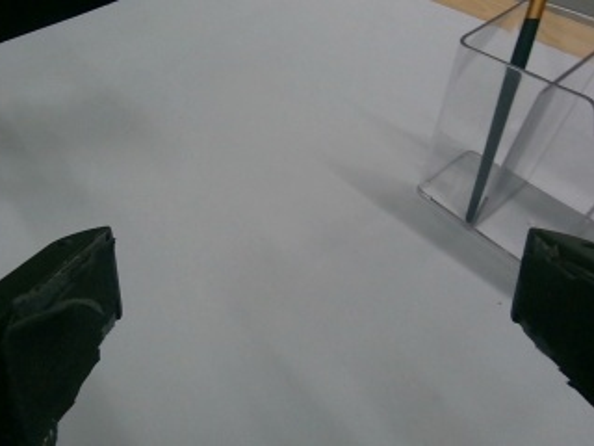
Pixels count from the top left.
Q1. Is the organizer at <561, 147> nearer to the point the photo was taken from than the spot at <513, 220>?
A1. Yes

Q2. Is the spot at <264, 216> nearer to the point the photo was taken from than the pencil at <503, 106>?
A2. No

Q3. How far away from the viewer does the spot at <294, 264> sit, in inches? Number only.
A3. 9.3

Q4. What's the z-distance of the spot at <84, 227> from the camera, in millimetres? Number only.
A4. 257

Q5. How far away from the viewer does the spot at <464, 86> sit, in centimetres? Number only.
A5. 19.4

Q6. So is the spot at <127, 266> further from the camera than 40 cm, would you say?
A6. No

